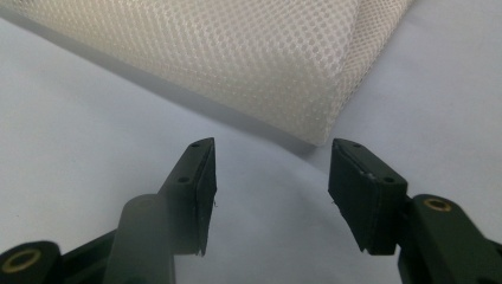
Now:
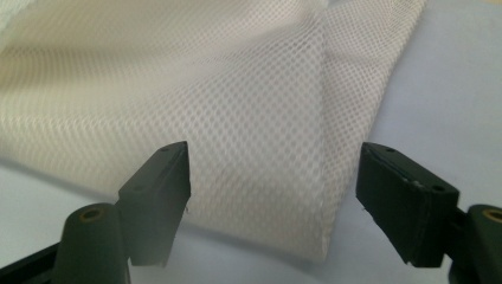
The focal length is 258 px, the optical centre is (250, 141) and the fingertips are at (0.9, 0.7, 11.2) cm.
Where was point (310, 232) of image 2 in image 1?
[316, 122]
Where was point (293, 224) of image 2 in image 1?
[302, 113]
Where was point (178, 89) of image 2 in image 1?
out of view
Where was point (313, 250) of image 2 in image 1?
[315, 135]
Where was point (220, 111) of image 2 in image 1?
out of view
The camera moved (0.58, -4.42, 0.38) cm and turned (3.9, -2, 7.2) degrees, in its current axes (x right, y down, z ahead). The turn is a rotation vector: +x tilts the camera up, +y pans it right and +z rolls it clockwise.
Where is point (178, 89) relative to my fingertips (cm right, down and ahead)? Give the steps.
In image 1: out of view, so can't triangulate
Depth by eye ≈ 14.1 cm
Right of the camera = (x - centre x) * depth / focal length = (178 - 250) * 14.1 / 258 = -3.9 cm
Down from the camera = (y - centre y) * depth / focal length = (89 - 141) * 14.1 / 258 = -2.8 cm
From the fingertips = (right, down, depth) - fingertips = (-3.9, -2.8, 14.1) - (0.9, 0.7, 11.2) = (-4.8, -3.5, 2.9) cm
Between the fingers? no
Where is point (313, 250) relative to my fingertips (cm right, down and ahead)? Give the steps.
In image 1: (315, 135)
Lens distortion: small
With the camera's turn undone = (315, 135) rotated by (-3.9, 2, -7.2) degrees = (324, 144)
Parallax in y = 144 - 250 = -106 px
Pixels from centre = 144 - 141 = 3 px
Depth = (focal length * move down - pixels from centre * move ahead) / parallax = (258 * (-4.42) - 3 * 0.38) / (-106) = (-1140.36 - 1.14) / (-106) = -1141.5 / (-106) = 10.8 cm
Right of the camera = (x - centre x) * depth / focal length = (313 - 250) * 10.8 / 258 = 2.6 cm
Down from the camera = (y - centre y) * depth / focal length = (250 - 141) * 10.8 / 258 = 4.6 cm
From the fingertips = (right, down, depth) - fingertips = (2.6, 4.6, 10.8) - (0.9, 0.7, 11.2) = (1.7, 3.9, -0.4) cm
Between the fingers? no
